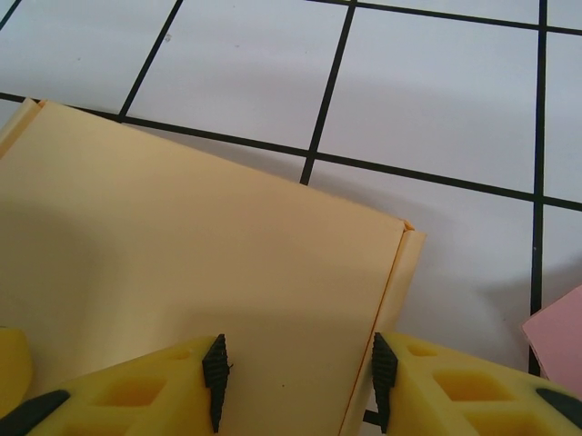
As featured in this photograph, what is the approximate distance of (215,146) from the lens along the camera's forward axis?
6.76 inches

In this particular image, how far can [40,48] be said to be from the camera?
0.20 meters

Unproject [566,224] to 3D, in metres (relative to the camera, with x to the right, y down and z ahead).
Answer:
(0.114, 0.001, 0.147)

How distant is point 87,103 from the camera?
186 millimetres

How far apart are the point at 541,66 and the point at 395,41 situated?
2.86 inches

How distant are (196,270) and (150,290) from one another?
0.048ft

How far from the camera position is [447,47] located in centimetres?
18.5

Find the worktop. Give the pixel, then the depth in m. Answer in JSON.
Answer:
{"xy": [436, 91], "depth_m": 0.175}

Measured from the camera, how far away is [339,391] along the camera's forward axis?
3.69 inches

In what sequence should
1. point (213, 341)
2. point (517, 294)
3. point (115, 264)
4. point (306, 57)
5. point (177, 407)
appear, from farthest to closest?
point (306, 57), point (517, 294), point (115, 264), point (213, 341), point (177, 407)

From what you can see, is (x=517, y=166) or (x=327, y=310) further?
(x=517, y=166)

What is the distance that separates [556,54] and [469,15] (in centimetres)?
4.8

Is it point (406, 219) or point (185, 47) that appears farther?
point (185, 47)

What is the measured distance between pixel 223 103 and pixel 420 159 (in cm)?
10.0

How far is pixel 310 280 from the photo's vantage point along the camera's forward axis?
0.338 feet

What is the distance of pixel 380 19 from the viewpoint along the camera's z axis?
194 millimetres

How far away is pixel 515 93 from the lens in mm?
172

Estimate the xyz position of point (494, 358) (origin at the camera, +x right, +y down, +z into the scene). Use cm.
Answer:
(7.5, 5.0, 13.1)
